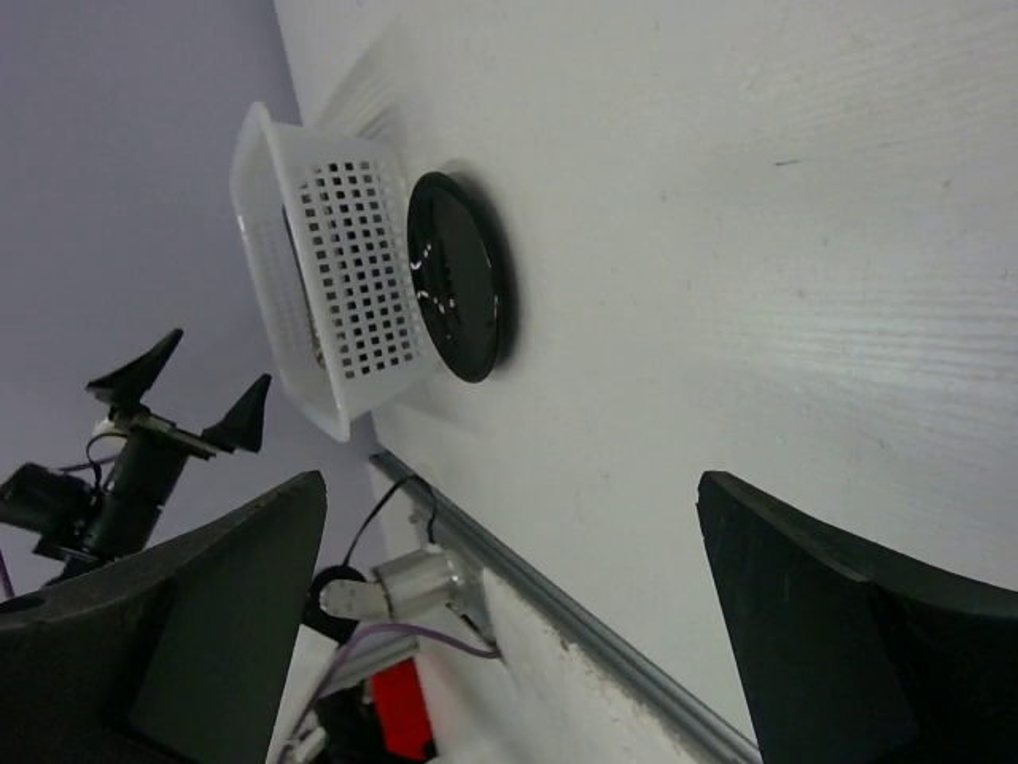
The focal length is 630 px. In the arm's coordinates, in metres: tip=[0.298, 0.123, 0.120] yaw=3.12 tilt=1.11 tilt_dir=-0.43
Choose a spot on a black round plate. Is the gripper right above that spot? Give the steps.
Black round plate: pixel (463, 280)
Going straight down, the gripper lands at: (859, 366)
Offset right in the image ≈ -0.290 m
Offset up in the image ≈ -0.051 m, after correcting for the viewing angle (in raw pixels, the point is above the landing spot)
Image right, in the arm's axes = (cos(yaw), sin(yaw)) = (cos(3.12), sin(3.12)) = (-1.000, 0.022)
Image up, in the arm's axes = (-sin(yaw), cos(yaw)) = (-0.022, -1.000)
Move = offset right × image right + offset up × image up = -0.290 × (-1.000, 0.022) + (-0.051) × (-0.022, -1.000) = (0.291, 0.045) m
New position = tip + move = (0.298, 0.123) + (0.291, 0.045) = (0.589, 0.168) m
Length of the move = √(0.291² + 0.045²) = 0.294 m
Lined up (within 0.02 m)? 0.294 ≥ 0.02, so no
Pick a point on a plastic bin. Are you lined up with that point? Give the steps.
Plastic bin: pixel (342, 269)
Going straight down, the gripper lands at: (859, 366)
Offset right in the image ≈ -0.364 m
Offset up in the image ≈ -0.052 m, after correcting for the viewing angle (in raw pixels, the point is above the landing spot)
Image right, in the arm's axes = (cos(yaw), sin(yaw)) = (cos(3.12), sin(3.12)) = (-1.000, 0.022)
Image up, in the arm's axes = (-sin(yaw), cos(yaw)) = (-0.022, -1.000)
Move = offset right × image right + offset up × image up = -0.364 × (-1.000, 0.022) + (-0.052) × (-0.022, -1.000) = (0.365, 0.044) m
New position = tip + move = (0.298, 0.123) + (0.365, 0.044) = (0.663, 0.167) m
Length of the move = √(0.365² + 0.044²) = 0.368 m
Lined up (within 0.02 m)? 0.368 ≥ 0.02, so no
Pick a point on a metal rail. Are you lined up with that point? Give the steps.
Metal rail: pixel (557, 615)
Going straight down, the gripper lands at: (859, 366)
Offset right in the image ≈ -0.182 m
Offset up in the image ≈ -0.291 m
Image right, in the arm's axes = (cos(yaw), sin(yaw)) = (cos(3.12), sin(3.12)) = (-1.000, 0.022)
Image up, in the arm's axes = (-sin(yaw), cos(yaw)) = (-0.022, -1.000)
Move = offset right × image right + offset up × image up = -0.182 × (-1.000, 0.022) + (-0.291) × (-0.022, -1.000) = (0.188, 0.287) m
New position = tip + move = (0.298, 0.123) + (0.188, 0.287) = (0.486, 0.410) m
Length of the move = √(0.188² + 0.287²) = 0.343 m
Lined up (within 0.02 m)? 0.343 ≥ 0.02, so no
